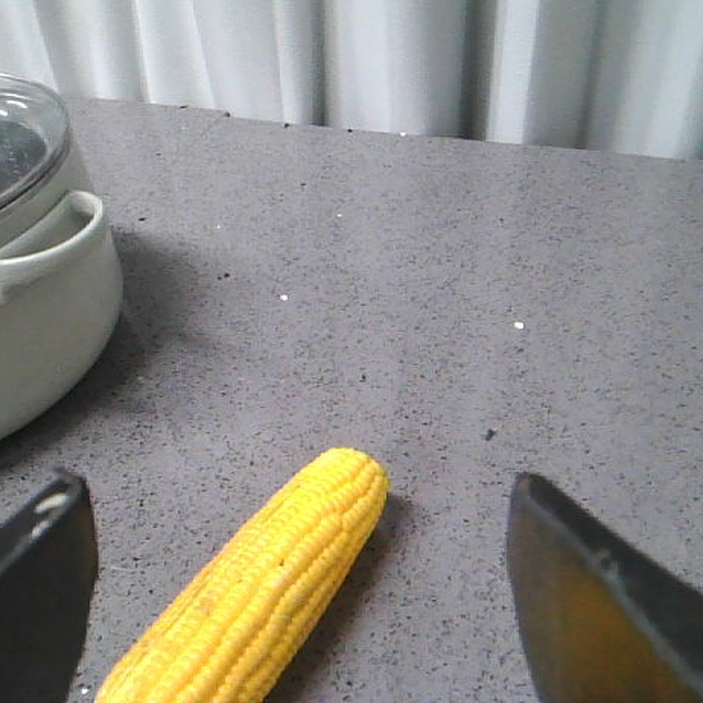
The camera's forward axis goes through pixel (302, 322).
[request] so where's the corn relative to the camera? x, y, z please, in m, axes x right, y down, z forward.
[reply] (-0.029, 0.115, 0.267)
